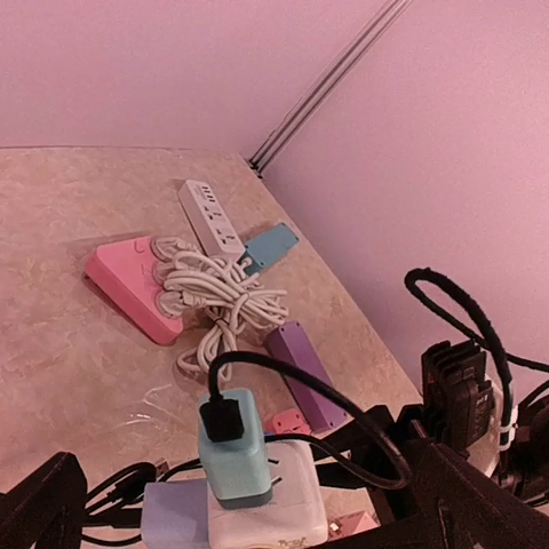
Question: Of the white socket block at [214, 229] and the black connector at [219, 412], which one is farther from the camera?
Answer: That would be the white socket block.

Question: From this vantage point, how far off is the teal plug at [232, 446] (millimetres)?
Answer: The depth is 153 mm.

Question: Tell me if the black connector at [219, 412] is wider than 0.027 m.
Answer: no

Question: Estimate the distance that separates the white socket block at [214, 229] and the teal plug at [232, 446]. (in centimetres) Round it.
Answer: Close to 47 cm.

